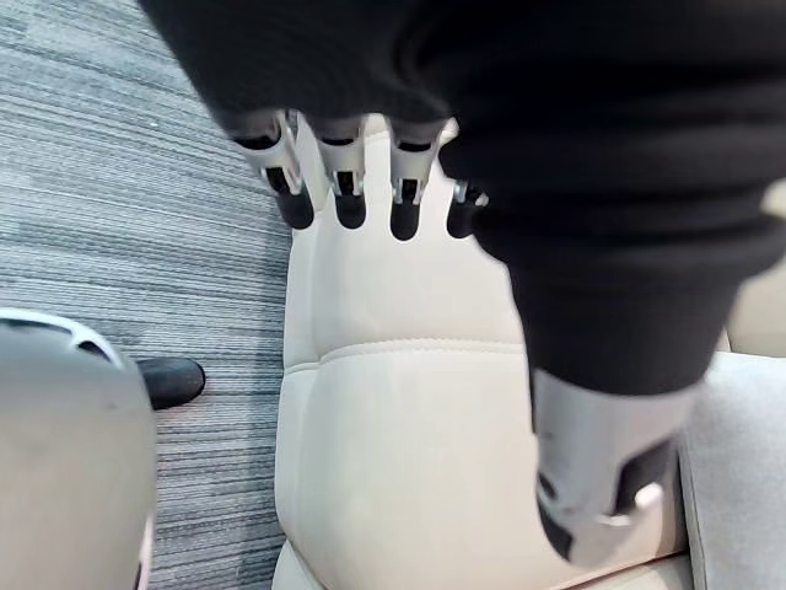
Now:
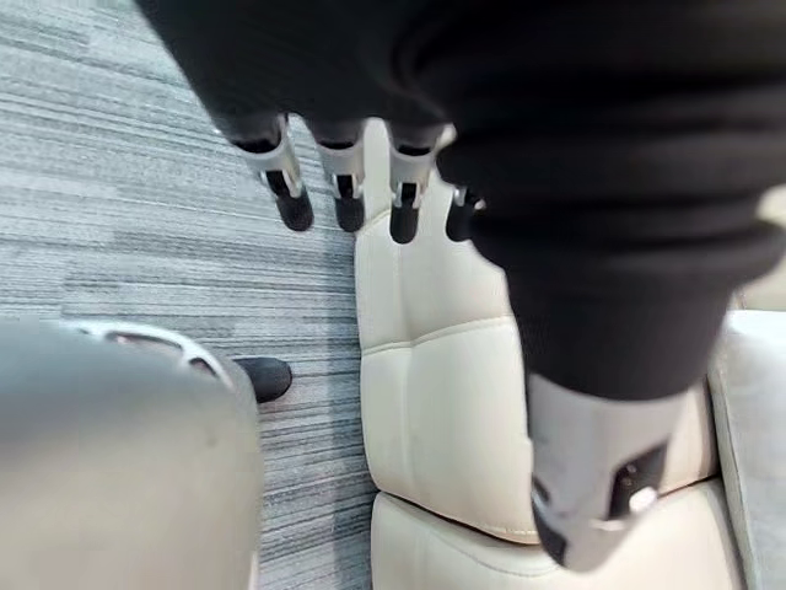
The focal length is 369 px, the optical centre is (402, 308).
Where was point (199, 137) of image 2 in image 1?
[132, 129]
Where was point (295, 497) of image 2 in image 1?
[194, 532]
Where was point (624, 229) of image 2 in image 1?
on the gripper
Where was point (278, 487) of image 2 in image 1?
[174, 519]
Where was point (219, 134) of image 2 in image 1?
[155, 127]
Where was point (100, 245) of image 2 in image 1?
[1, 235]
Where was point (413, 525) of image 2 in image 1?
[294, 587]
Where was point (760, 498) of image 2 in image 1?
[727, 589]
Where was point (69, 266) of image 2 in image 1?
out of view
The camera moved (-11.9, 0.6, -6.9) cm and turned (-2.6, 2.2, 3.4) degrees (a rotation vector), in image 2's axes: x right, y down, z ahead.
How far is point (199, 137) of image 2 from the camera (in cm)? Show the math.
In image 1: (132, 129)
Lens distortion: small
With the camera's turn undone = (132, 129) rotated by (2.6, -2.2, -3.4) degrees = (92, 120)
Shift in x = 92 - 199 = -107 px
Pixels from centre = 92 - 402 = -310 px
Depth = (focal length * move right - pixels from centre * move ahead) / shift = (369 * (-11.9) - (-310) * (-6.9)) / (-107) = (-4391.1 - 2139) / (-107) = -6530.1 / (-107) = 61.0 cm
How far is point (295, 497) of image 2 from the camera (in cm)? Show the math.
In image 1: (194, 532)
Lens distortion: small
With the camera's turn undone = (194, 532) rotated by (2.6, -2.2, -3.4) degrees = (194, 526)
Shift in x = 194 - 295 = -101 px
Pixels from centre = 194 - 402 = -208 px
Depth = (focal length * move right - pixels from centre * move ahead) / shift = (369 * (-11.9) - (-208) * (-6.9)) / (-101) = (-4391.1 - 1435.2) / (-101) = -5826.3 / (-101) = 57.7 cm
